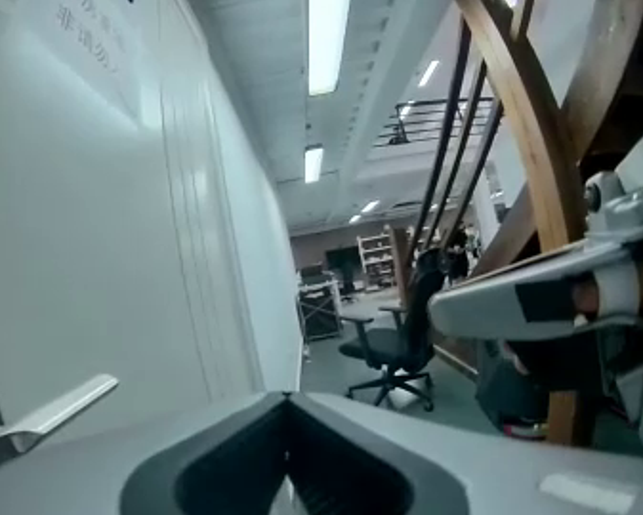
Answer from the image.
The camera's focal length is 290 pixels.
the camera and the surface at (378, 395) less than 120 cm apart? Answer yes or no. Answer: no
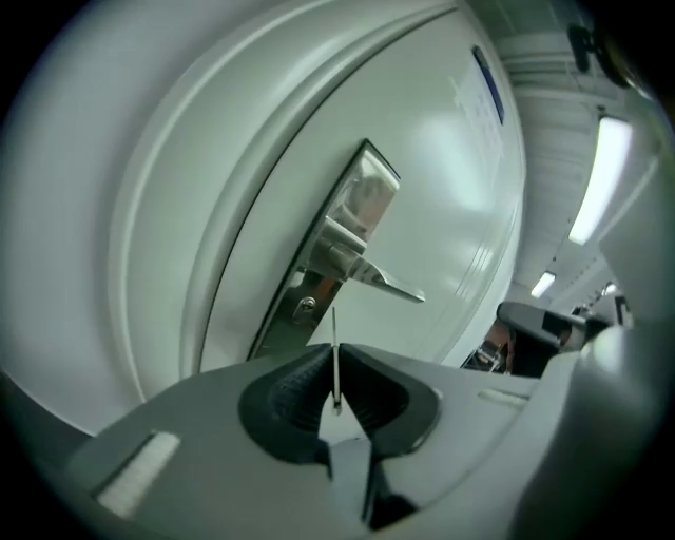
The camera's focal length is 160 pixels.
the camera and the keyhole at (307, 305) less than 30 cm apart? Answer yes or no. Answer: yes
